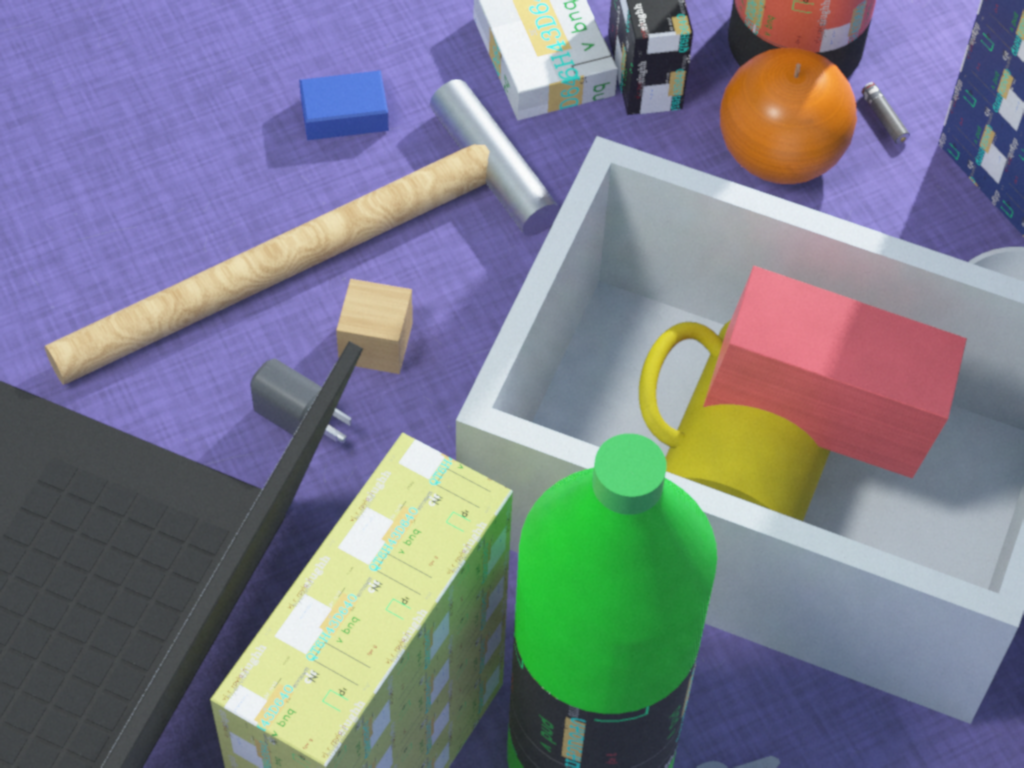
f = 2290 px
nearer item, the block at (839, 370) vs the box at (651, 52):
the block
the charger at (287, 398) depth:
4.2 ft
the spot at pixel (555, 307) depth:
4.1 ft
